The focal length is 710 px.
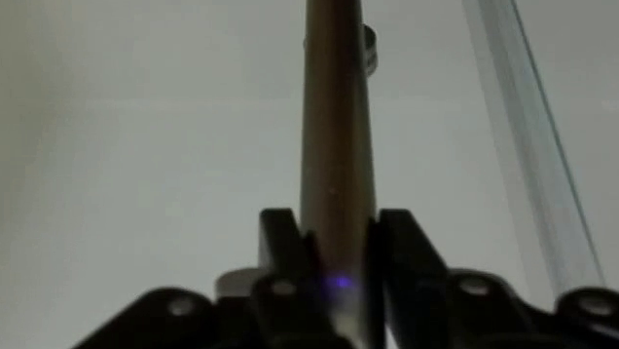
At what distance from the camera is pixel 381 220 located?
17.1cm

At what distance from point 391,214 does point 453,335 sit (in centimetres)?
4.5

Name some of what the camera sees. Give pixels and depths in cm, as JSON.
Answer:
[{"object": "handle bar", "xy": [336, 82], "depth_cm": 20.2}]

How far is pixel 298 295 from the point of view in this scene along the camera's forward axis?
0.126 metres

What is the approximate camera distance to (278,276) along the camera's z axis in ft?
0.429

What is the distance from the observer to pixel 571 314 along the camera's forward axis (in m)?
0.127

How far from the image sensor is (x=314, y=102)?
0.199 meters

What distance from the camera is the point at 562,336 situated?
0.400ft

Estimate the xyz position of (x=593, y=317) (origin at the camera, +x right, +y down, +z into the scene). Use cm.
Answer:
(4.6, 2.3, 12.5)

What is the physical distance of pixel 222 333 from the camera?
122 millimetres

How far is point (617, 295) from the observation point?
0.131 m

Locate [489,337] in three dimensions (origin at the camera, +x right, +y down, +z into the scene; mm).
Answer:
(26, 24, 111)
